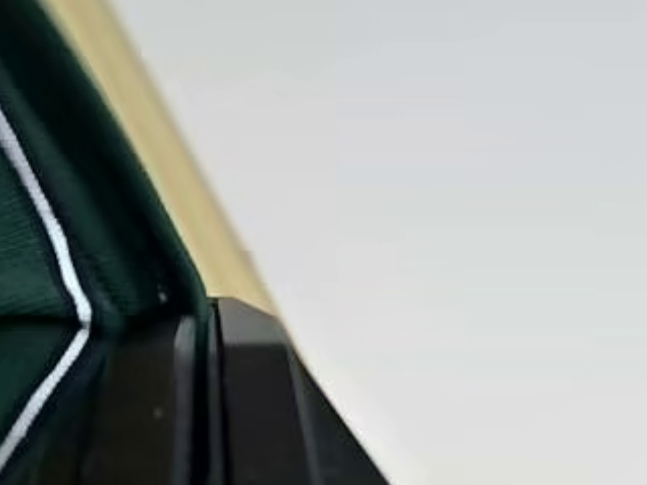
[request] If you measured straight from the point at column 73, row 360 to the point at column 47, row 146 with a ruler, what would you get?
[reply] 3.4 centimeters.
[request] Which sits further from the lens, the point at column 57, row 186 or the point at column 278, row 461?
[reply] The point at column 57, row 186.
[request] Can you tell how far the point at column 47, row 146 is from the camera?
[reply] 8.8 centimeters.
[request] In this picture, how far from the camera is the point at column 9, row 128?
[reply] 8.8 centimeters.
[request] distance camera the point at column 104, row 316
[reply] 9.3 centimeters.
